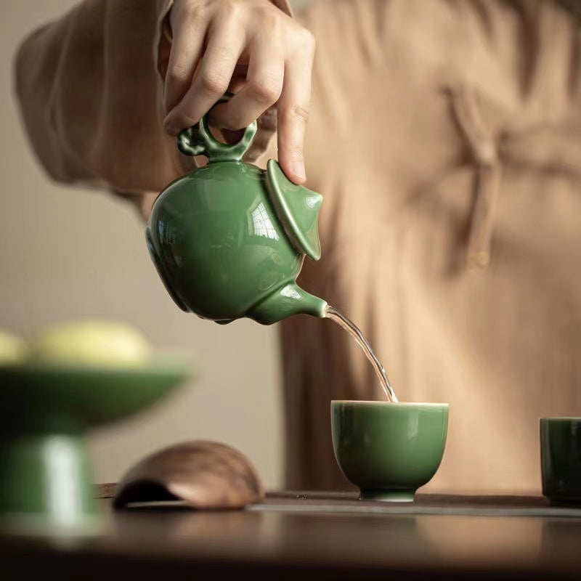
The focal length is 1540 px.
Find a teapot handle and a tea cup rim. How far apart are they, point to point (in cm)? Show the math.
Teapot handle: at (212, 145), depth ≈ 91.4 cm
Tea cup rim: at (388, 402), depth ≈ 89.4 cm
Difference across the image ≈ 18.3 cm
Depth difference = 91.4 - 89.4 = 2.0 cm
Straight-line distance = √(difference across the image² + depth difference²) = √(18.3² + 2.0²) = 18.4 cm
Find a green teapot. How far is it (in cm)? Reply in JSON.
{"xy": [234, 235], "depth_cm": 87.6}
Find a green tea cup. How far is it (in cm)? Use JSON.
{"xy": [388, 445], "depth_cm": 90.6}
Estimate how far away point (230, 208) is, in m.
0.875
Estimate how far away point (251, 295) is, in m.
0.892
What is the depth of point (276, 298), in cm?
90.2
